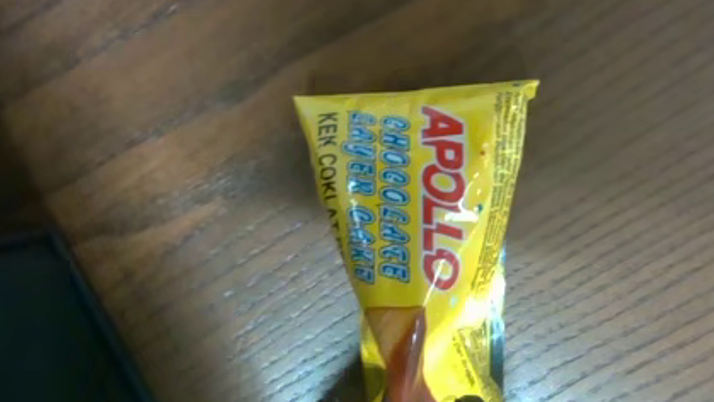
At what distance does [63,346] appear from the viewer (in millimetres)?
136

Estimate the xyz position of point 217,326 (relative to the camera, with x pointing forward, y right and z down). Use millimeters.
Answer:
(150, -37, 34)

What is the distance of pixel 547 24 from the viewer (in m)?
0.132

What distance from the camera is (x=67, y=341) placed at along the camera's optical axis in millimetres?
138

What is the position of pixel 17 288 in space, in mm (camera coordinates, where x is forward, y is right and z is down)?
(133, -80, 21)

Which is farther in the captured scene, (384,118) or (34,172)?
(34,172)

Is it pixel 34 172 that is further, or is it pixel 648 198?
pixel 34 172

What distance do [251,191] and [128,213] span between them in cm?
3.4

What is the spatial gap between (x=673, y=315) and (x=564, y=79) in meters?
0.066

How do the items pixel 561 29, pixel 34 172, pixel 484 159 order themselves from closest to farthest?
pixel 484 159 < pixel 561 29 < pixel 34 172

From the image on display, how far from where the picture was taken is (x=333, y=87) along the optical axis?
5.50 inches

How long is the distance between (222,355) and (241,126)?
61mm

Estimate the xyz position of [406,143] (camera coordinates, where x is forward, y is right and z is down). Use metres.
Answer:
(0.110, 0.010, -0.011)

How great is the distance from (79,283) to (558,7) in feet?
0.461

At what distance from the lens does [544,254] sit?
0.448 feet

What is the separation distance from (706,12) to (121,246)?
0.515ft

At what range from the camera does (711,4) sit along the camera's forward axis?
12.6 cm

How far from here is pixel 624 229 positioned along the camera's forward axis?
13.3 cm

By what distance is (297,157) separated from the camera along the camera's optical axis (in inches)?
5.62

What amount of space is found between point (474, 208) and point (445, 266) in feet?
0.042

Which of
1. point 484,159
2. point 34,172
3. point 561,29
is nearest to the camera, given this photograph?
point 484,159

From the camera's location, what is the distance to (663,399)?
135mm

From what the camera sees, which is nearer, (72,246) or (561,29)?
(561,29)
